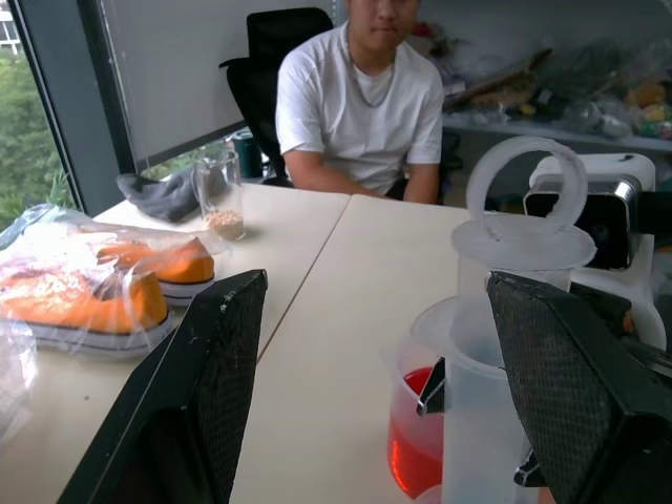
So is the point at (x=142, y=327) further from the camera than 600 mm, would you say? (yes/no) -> no
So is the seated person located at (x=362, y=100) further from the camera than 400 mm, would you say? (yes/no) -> yes
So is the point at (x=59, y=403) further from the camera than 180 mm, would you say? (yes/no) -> yes
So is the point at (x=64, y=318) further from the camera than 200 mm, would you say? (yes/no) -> yes
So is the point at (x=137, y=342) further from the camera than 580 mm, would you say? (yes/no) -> no
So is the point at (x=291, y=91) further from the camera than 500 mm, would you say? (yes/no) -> yes
